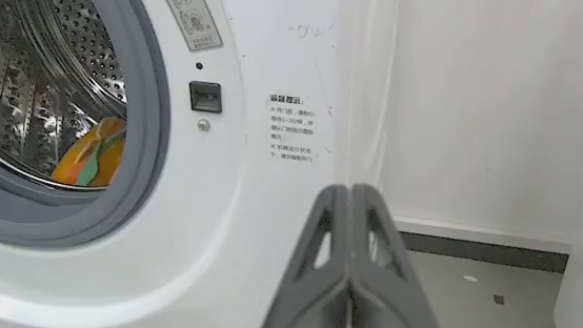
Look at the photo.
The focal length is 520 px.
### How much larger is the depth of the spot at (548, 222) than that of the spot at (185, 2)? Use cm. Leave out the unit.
54.0

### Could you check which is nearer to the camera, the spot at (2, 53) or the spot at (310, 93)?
spot at (310, 93)

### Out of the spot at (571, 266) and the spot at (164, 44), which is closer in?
spot at (164, 44)

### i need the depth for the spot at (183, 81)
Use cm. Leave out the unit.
38.3

